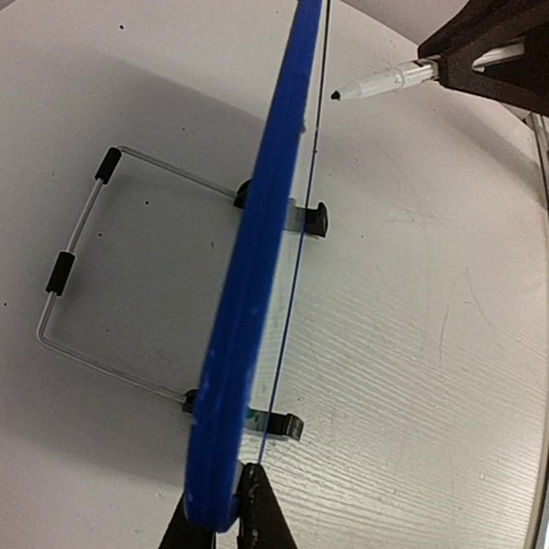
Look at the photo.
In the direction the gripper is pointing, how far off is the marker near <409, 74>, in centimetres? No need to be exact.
10 cm
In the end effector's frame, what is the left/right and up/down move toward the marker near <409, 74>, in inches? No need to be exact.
right 3 in, then up 4 in
